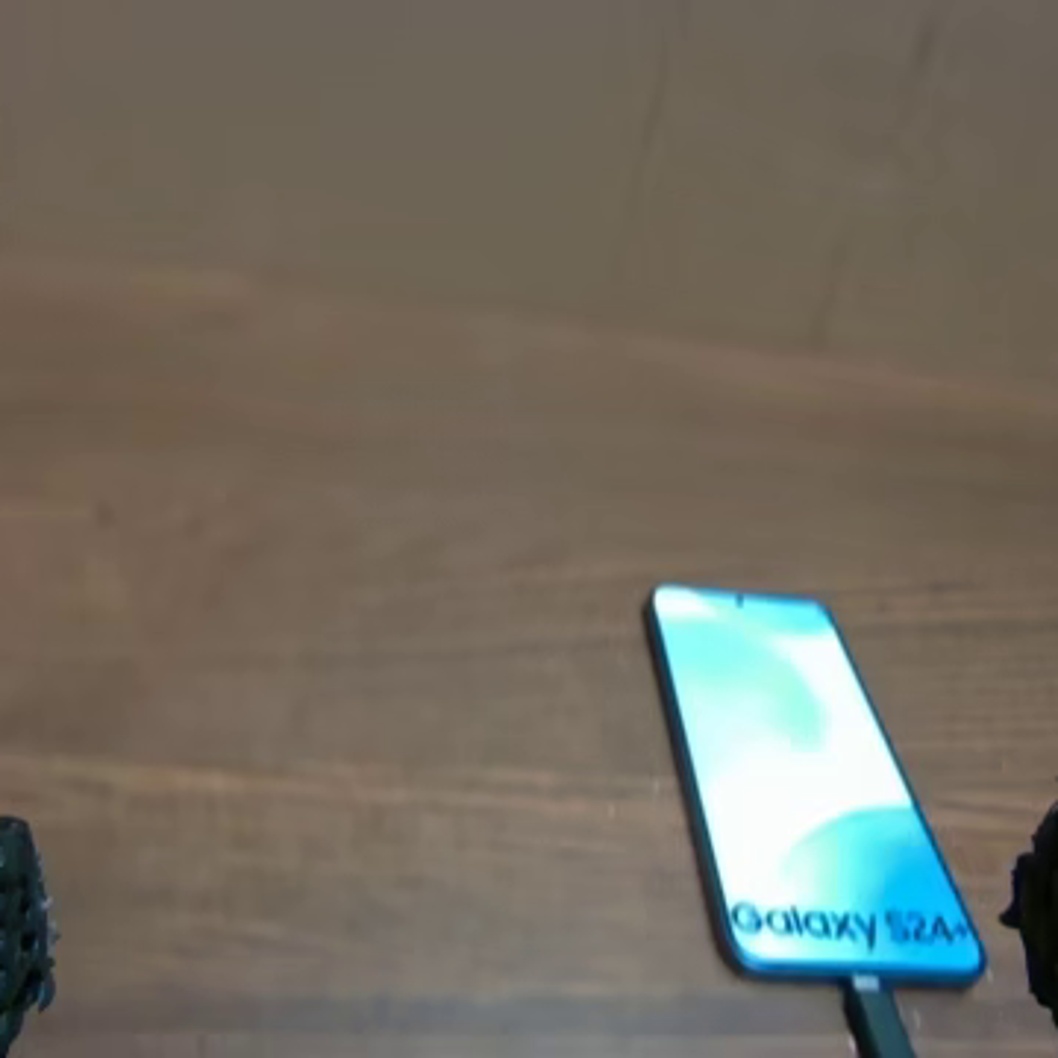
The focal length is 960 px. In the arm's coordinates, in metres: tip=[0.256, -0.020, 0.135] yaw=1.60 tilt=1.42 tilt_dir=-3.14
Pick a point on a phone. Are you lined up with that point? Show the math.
Phone: at (833, 891)
Where the gripper would land if lowered vertically: below the image
Gap right in the image ≈ 0.120 m
Gap up in the image ≈ 0.107 m
Image right, in the arm's axes = (cos(yaw), sin(yaw)) = (cos(1.60), sin(1.60)) = (-0.029, 1.000)
Image up, in the arm's axes = (-sin(yaw), cos(yaw)) = (-1.000, -0.029)
Move = gap right * image right + gap up * image up = 0.120 * (-0.029, 1.000) + 0.107 * (-1.000, -0.029) = (-0.110, 0.117) m
New position = tip + move = (0.256, -0.020) + (-0.110, 0.117) = (0.146, 0.097) m
Distance to move = sqrt((-0.110)^2 + 0.117^2) = 0.161 m
Lined up (within 0.02 m)? 0.161 >= 0.02, so no
